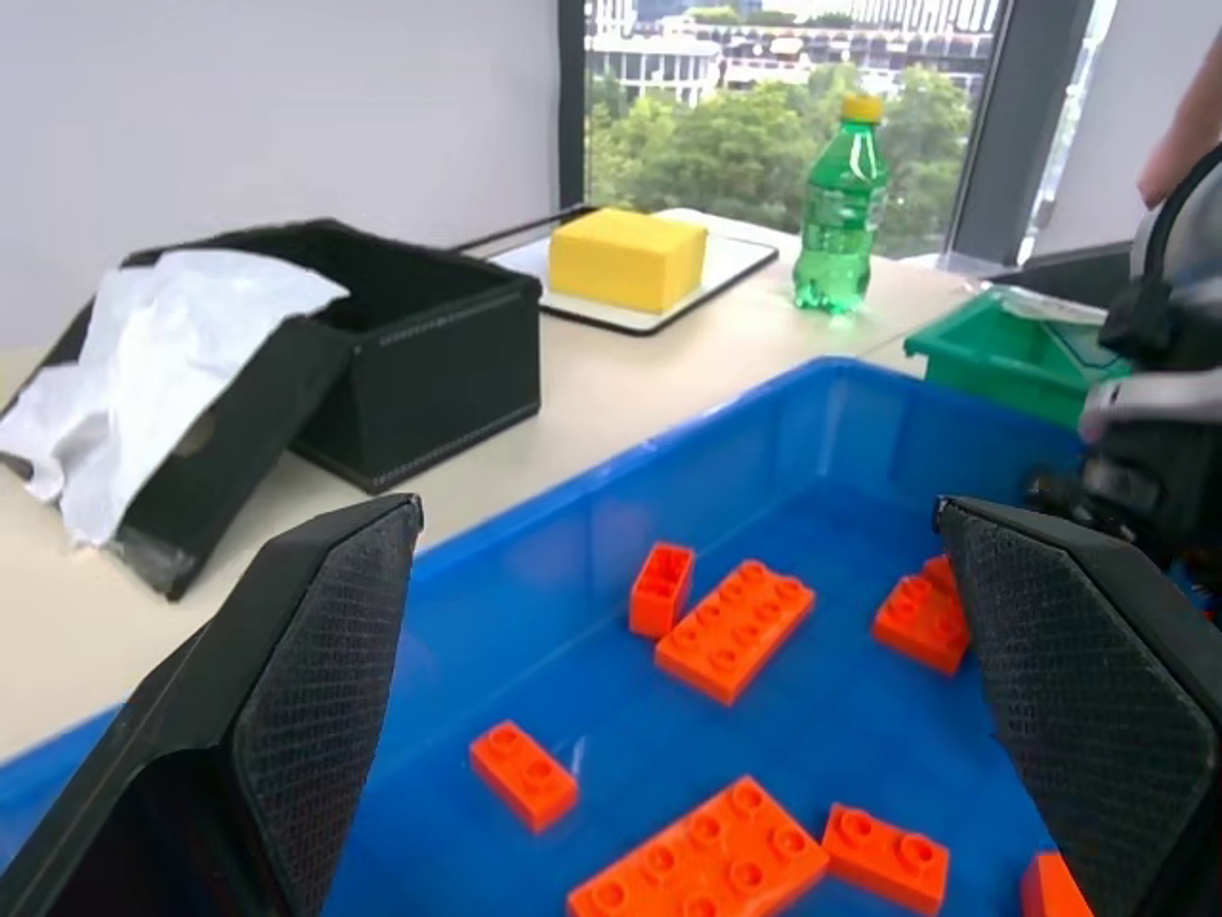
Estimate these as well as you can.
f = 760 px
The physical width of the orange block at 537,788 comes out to 0.7 inches.
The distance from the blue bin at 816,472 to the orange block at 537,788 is 8.8 inches.
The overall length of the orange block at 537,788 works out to 1.3 inches.
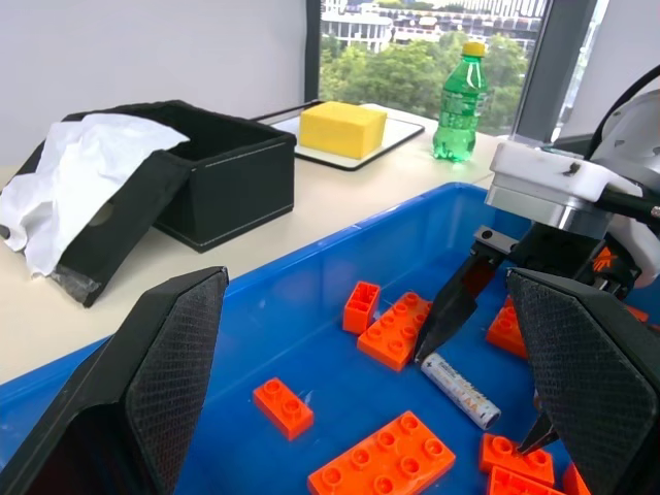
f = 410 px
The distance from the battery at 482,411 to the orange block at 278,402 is 4.1 inches.
